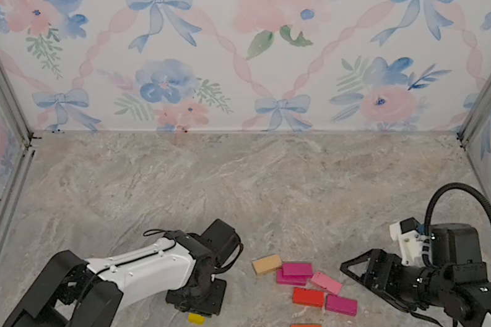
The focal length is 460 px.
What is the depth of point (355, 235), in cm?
104.5
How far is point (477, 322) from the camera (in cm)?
58.9
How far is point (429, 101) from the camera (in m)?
1.20
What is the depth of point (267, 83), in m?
1.16
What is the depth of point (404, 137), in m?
1.24
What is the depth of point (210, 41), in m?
1.07
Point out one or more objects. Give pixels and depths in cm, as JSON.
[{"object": "tan wooden block", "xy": [264, 264], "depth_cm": 98.6}, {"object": "magenta block flat", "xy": [335, 302], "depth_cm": 93.5}, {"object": "red block", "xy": [304, 296], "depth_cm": 94.6}, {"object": "magenta block on pile", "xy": [298, 273], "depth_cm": 96.3}]
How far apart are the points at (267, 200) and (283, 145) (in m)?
0.19
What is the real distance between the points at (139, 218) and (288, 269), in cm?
36.0
